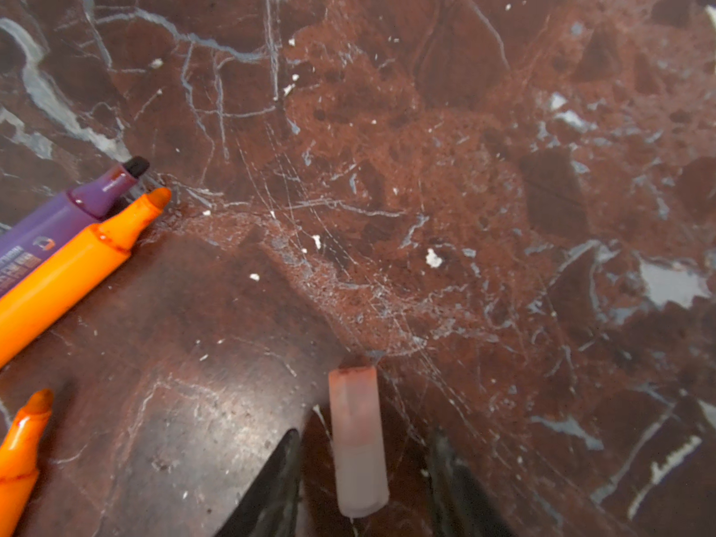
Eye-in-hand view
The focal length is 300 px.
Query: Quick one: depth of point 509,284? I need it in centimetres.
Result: 10.3 centimetres
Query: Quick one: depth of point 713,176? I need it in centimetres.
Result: 10.4 centimetres
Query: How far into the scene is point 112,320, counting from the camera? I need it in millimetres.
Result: 112 millimetres
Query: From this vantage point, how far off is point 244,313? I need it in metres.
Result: 0.109 metres
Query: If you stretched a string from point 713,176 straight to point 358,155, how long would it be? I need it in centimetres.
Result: 12.4 centimetres
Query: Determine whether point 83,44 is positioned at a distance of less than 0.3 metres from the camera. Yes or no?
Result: yes
